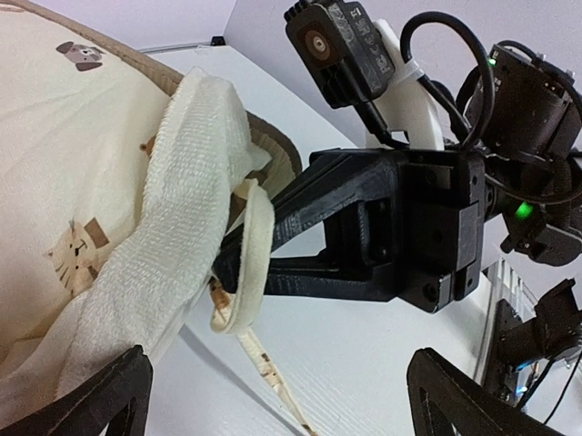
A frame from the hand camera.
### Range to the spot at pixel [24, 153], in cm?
About 8.5 centimetres from the camera.

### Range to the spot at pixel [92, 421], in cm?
5.8 centimetres, roughly.

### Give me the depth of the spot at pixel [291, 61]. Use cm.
56.1 centimetres from the camera.

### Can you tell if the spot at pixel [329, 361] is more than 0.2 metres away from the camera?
Yep.

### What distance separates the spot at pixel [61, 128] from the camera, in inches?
4.0 inches, roughly.

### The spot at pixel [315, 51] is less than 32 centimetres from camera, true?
Yep.

